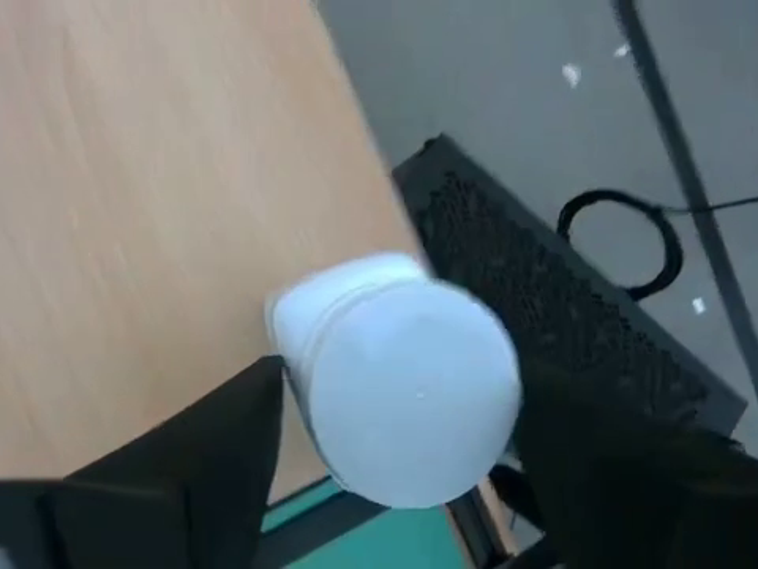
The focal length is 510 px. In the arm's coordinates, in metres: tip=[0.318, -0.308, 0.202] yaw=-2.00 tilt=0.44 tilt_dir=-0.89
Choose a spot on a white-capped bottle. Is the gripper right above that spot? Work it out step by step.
White-capped bottle: at (397, 380)
Going straight down, the gripper lands at: (391, 375)
Offset right in the picture ≈ -0.004 m
Offset up in the picture ≈ 0.001 m
Picture right, in the arm's axes = (cos(yaw), sin(yaw)) = (cos(-2.00), sin(-2.00)) = (-0.416, -0.909)
Picture up, in the arm's axes = (-sin(yaw), cos(yaw)) = (0.909, -0.416)
Move = offset right × picture right + offset up × picture up = -0.004 × (-0.416, -0.909) + 0.001 × (0.909, -0.416) = (0.003, 0.003) m
Target = tip + move = (0.318, -0.308) + (0.003, 0.003) = (0.321, -0.305) m
Distance to move = √(0.003² + 0.003²) = 0.004 m
Lined up (within 0.02 m)? 0.004 < 0.02, so yes
